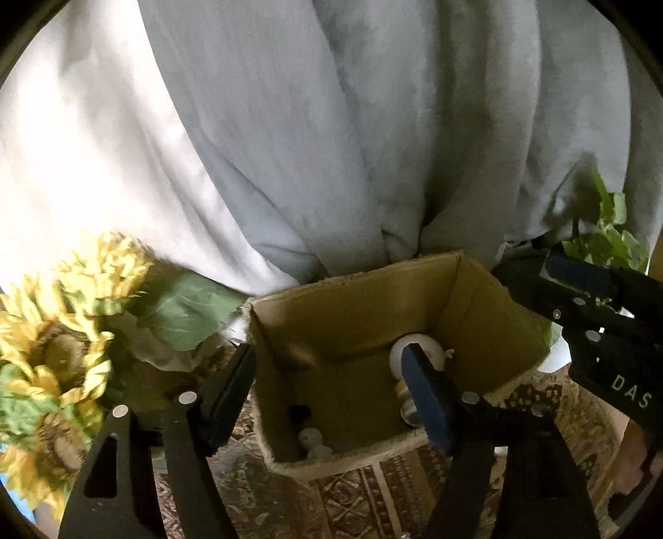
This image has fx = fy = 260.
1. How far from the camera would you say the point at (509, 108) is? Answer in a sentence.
The point at (509, 108) has a depth from the camera of 0.121 m.
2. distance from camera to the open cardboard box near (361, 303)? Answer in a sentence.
In this image, the depth of the open cardboard box near (361, 303) is roughly 0.255 m.
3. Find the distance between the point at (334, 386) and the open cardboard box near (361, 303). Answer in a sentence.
The actual distance between the point at (334, 386) and the open cardboard box near (361, 303) is close to 0.116 m.
